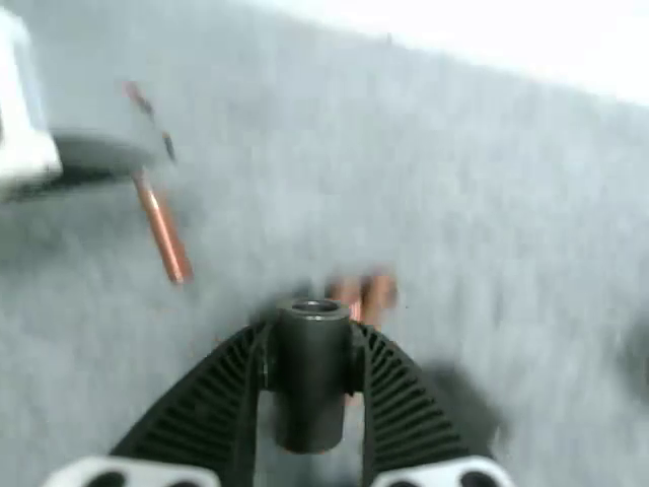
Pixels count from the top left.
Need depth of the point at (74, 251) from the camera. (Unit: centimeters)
24.4 centimeters
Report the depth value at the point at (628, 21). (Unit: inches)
13.2 inches
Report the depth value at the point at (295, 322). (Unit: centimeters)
11.3 centimeters
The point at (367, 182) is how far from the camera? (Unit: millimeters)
284 millimeters
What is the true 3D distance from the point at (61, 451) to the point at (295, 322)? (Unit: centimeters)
13.0 centimeters
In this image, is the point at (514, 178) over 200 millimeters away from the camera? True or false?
true
